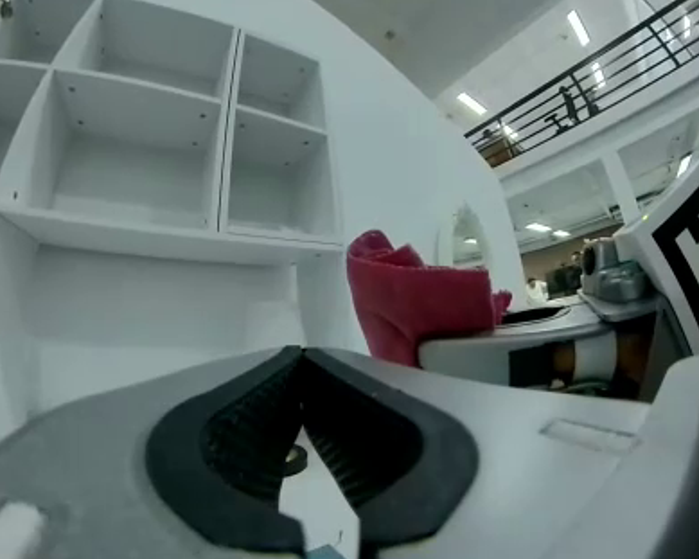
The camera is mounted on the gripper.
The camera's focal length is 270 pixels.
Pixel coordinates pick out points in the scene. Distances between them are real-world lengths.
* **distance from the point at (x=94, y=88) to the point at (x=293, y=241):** 56.7cm.
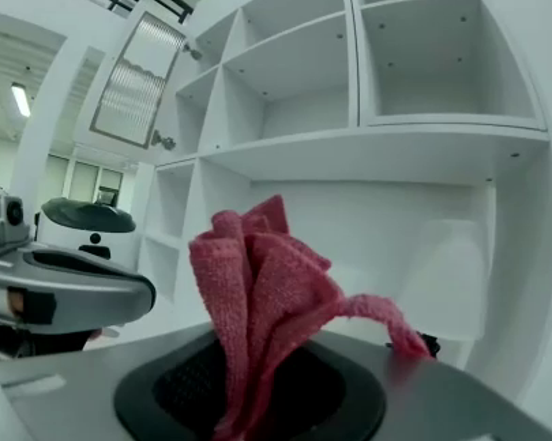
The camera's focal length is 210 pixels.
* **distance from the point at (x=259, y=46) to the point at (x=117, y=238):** 105.8cm.
